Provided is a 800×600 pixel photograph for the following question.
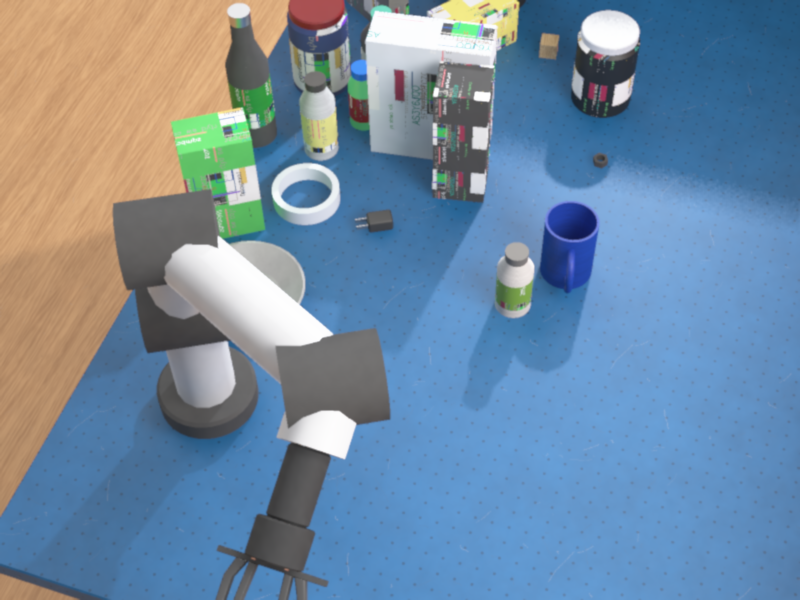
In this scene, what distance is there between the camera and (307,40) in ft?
6.050

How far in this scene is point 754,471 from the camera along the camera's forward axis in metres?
1.546

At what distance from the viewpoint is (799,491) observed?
152.9cm

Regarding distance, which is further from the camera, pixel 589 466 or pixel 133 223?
pixel 589 466

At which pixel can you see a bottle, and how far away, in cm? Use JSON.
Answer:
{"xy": [359, 96], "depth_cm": 184.6}

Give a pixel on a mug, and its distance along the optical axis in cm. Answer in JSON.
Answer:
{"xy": [565, 255], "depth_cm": 166.1}

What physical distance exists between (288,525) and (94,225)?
172.6cm

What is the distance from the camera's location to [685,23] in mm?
2030

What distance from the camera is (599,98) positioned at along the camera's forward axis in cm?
186.9

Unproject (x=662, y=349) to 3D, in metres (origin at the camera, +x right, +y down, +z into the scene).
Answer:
(0.337, 0.064, 1.655)

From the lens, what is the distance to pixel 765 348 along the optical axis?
1653mm

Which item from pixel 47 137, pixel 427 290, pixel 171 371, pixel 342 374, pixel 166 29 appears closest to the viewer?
pixel 342 374

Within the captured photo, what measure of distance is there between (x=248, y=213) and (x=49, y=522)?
0.491 m

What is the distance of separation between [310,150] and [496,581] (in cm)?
70.3

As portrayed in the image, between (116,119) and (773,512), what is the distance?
1.991 meters

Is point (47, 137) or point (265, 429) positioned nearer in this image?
point (265, 429)

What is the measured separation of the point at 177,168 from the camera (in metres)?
2.929

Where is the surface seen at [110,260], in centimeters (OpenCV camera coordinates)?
(-62.2, -8.5, 277.0)

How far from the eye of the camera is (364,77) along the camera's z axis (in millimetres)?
1825
